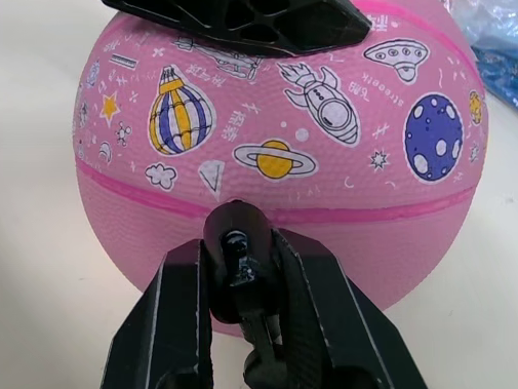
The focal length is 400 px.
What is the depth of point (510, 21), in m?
0.407
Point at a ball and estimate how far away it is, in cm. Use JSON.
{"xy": [281, 134], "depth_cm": 10.3}
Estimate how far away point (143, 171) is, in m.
0.116
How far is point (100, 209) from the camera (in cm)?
13.7
